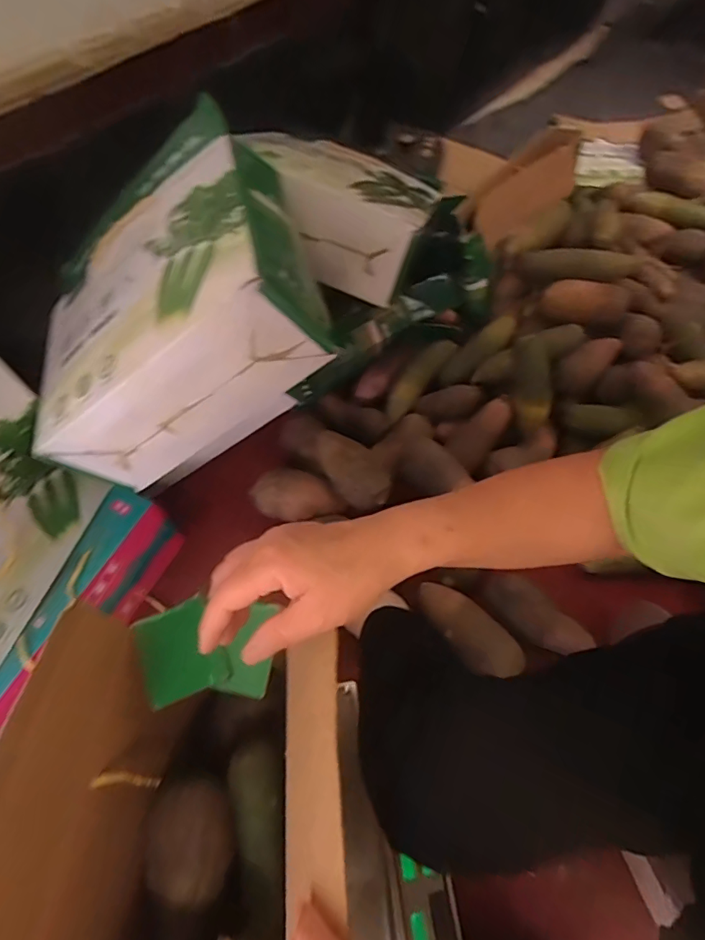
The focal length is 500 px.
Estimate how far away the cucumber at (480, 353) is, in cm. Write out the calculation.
Edges: (440, 384), (515, 319)
Actual span ≈ 18.7 cm
Span in the image = √((515 − 440)² + (384 − 319)²) = 99 px
Distance = focal length × actual span ÷ span in the image = 500 × 18.7 ÷ 99 = 94.4 cm
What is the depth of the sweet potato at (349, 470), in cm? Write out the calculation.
Edges: (326, 429), (380, 507)
Actual span ≈ 15.3 cm
Span in the image = √((380 − 326)² + (507 − 429)²) = 95 px
Distance = focal length × actual span ÷ span in the image = 500 × 15.3 ÷ 95 = 80.5 cm
